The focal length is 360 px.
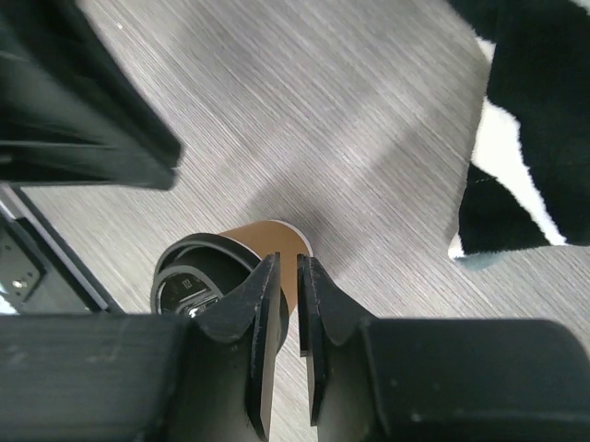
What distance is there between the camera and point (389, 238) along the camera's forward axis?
257 millimetres

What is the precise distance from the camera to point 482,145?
203 millimetres

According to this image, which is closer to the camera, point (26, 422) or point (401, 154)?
point (26, 422)

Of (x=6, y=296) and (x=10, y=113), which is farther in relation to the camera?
(x=6, y=296)

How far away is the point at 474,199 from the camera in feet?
0.704

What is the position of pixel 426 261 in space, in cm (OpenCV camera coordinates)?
(9.1, 2.8, 25.2)

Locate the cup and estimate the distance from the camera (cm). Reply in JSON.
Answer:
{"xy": [267, 239], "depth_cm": 22.8}

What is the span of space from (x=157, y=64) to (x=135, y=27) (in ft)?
0.115

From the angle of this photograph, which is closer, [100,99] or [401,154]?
[100,99]

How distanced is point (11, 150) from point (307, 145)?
0.171 m

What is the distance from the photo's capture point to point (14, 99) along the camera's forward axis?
14.3cm

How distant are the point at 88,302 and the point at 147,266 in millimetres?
110

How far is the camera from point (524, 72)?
165 mm

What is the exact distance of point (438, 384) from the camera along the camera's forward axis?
0.031 meters

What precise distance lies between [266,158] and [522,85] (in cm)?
16.9

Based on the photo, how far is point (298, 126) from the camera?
26.1cm

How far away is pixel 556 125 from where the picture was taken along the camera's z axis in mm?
166

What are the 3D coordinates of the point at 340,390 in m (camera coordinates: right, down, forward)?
(0.007, 0.028, 0.059)
